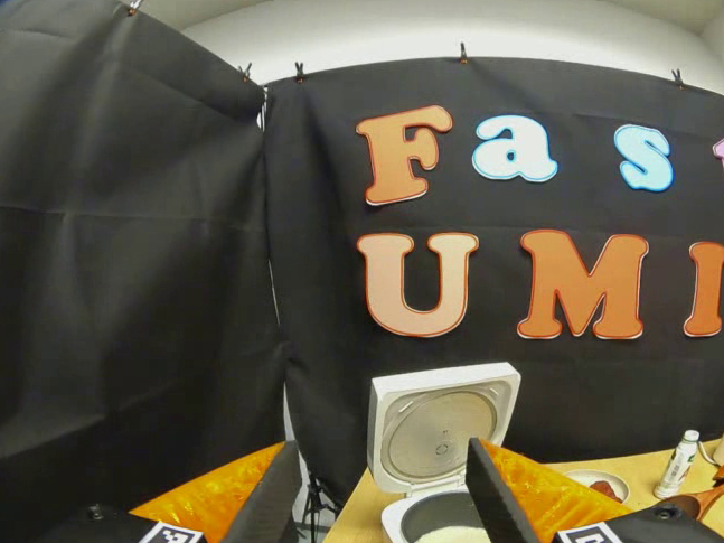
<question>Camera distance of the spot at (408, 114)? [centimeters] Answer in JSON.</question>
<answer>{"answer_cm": 97.6}</answer>
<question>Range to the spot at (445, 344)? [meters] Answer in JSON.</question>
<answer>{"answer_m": 0.924}</answer>
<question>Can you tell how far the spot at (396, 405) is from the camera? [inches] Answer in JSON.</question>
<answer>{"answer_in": 16.4}</answer>
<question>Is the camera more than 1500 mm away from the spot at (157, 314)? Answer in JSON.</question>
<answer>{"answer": false}</answer>
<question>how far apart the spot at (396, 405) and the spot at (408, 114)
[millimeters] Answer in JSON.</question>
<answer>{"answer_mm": 923}</answer>
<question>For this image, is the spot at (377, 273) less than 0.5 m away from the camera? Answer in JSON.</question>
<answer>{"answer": false}</answer>
